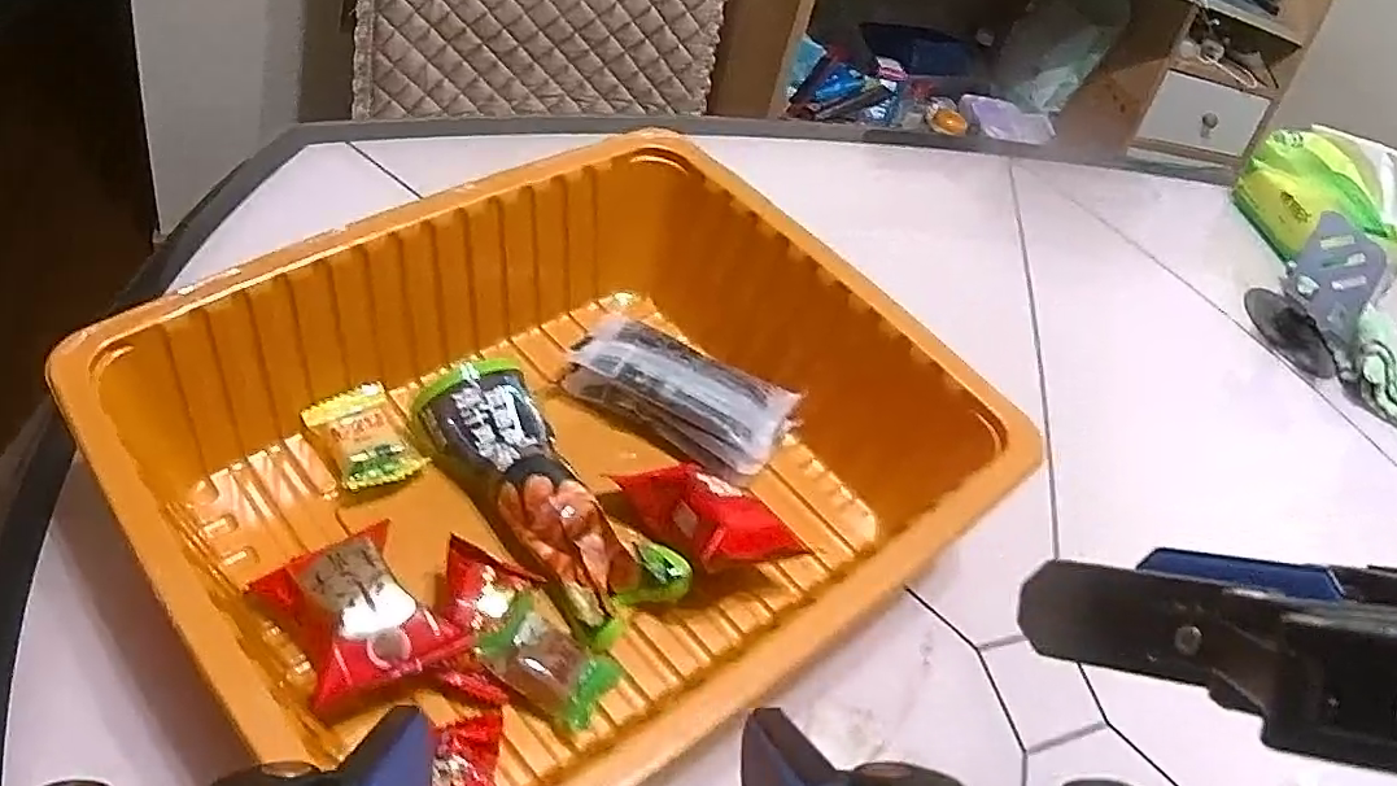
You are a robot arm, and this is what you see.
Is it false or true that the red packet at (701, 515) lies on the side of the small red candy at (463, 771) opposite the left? true
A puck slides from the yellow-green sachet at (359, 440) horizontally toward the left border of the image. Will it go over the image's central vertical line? no
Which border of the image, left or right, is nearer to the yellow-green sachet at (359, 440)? left
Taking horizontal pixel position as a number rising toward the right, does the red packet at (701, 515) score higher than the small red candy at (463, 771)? yes
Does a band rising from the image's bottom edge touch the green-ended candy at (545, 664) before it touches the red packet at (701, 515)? yes
